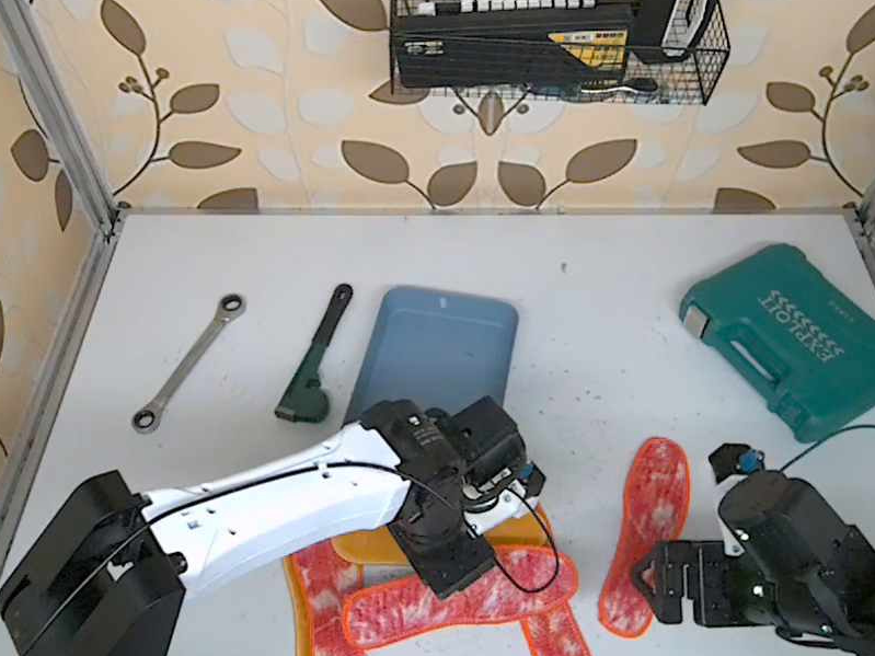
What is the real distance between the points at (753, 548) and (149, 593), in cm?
40.6
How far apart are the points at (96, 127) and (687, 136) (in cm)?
84.7
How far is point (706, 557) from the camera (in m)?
0.657
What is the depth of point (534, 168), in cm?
120.5
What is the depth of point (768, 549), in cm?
56.6
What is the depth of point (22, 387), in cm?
107.5
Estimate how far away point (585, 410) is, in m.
1.022
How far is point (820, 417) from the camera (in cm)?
95.3
